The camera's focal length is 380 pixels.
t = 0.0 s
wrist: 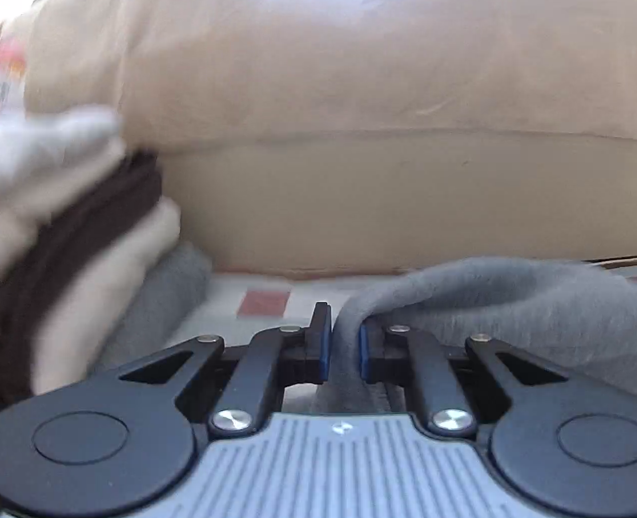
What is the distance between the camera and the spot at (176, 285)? In this image, the depth of the spot at (176, 285) is roughly 53.7 cm.
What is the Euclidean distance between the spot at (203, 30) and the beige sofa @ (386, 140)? From the spot at (203, 30) to the beige sofa @ (386, 140) it is 32.4 cm.
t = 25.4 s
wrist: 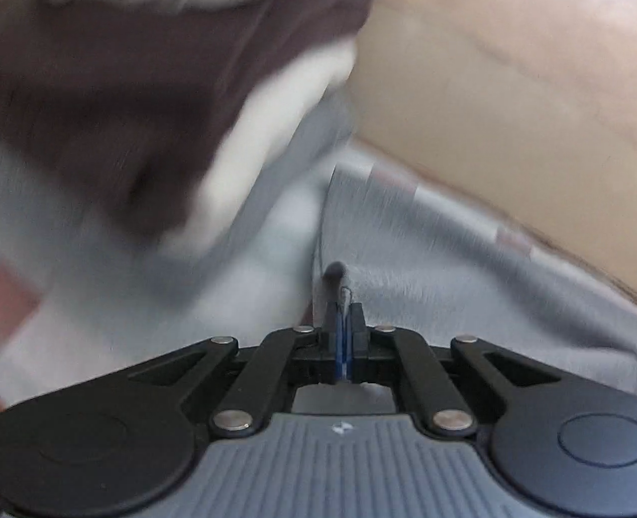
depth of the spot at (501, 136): Measured from the camera, the spot at (501, 136) is 44.6 cm away.
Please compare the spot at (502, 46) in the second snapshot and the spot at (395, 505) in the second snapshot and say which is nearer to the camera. From the camera's viewpoint, the closer of the spot at (502, 46) in the second snapshot and the spot at (395, 505) in the second snapshot is the spot at (395, 505) in the second snapshot.
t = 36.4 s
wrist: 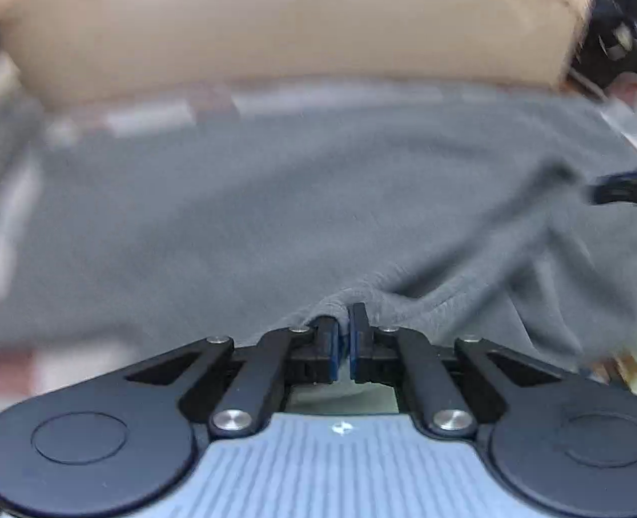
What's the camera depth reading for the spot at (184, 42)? The spot at (184, 42) lies at roughly 46.9 cm from the camera.
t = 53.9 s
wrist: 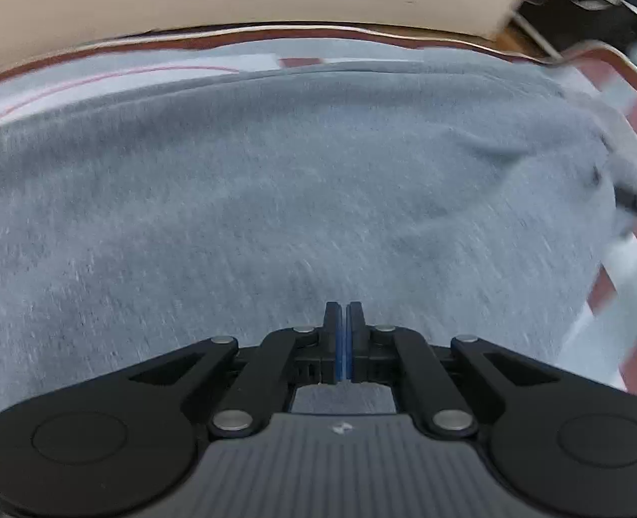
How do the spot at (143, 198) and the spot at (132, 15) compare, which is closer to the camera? In the depth comparison of the spot at (143, 198) and the spot at (132, 15), the closer one is the spot at (143, 198).
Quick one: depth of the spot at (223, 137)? From the lens, the spot at (223, 137) is about 21.2 cm away.
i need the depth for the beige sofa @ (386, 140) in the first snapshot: Looking through the camera, the beige sofa @ (386, 140) in the first snapshot is about 50.2 cm away.
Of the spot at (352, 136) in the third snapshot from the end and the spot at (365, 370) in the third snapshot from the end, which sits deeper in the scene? Given the spot at (352, 136) in the third snapshot from the end and the spot at (365, 370) in the third snapshot from the end, the farther one from the lens is the spot at (352, 136) in the third snapshot from the end.
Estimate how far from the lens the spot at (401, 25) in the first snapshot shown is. The picture puts the spot at (401, 25) in the first snapshot shown at a depth of 42.8 cm.
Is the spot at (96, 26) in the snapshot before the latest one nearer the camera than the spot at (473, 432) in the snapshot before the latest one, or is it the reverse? Depth-wise, of the spot at (96, 26) in the snapshot before the latest one and the spot at (473, 432) in the snapshot before the latest one, the nearer is the spot at (473, 432) in the snapshot before the latest one.
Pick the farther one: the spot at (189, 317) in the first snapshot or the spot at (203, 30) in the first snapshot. Ranking the spot at (189, 317) in the first snapshot and the spot at (203, 30) in the first snapshot by depth, the farther comes out as the spot at (189, 317) in the first snapshot.
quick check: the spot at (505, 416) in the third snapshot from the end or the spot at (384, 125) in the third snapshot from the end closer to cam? Comparing the spot at (505, 416) in the third snapshot from the end and the spot at (384, 125) in the third snapshot from the end, the smaller distance from the camera belongs to the spot at (505, 416) in the third snapshot from the end.
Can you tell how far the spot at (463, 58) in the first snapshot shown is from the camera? From the lens, the spot at (463, 58) in the first snapshot shown is about 43.4 cm away.
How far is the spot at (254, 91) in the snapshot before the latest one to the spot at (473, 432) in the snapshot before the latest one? Straight-line distance, the spot at (254, 91) in the snapshot before the latest one to the spot at (473, 432) in the snapshot before the latest one: 59.3 cm.
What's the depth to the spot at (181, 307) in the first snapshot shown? The spot at (181, 307) in the first snapshot shown sits 54.5 cm from the camera.
